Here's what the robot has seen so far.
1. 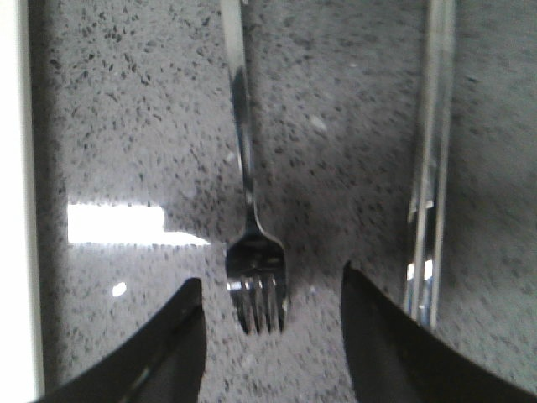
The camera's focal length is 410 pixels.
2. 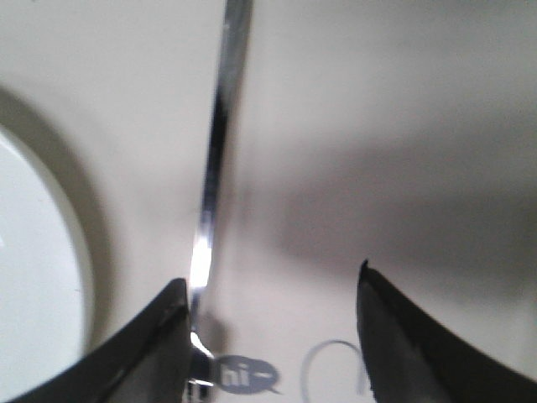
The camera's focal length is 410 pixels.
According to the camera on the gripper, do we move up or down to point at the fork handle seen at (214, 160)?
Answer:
up
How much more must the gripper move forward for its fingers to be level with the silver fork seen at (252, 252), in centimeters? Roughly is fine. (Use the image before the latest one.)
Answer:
5 cm
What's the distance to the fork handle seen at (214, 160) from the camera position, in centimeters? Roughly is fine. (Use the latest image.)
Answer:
17 cm
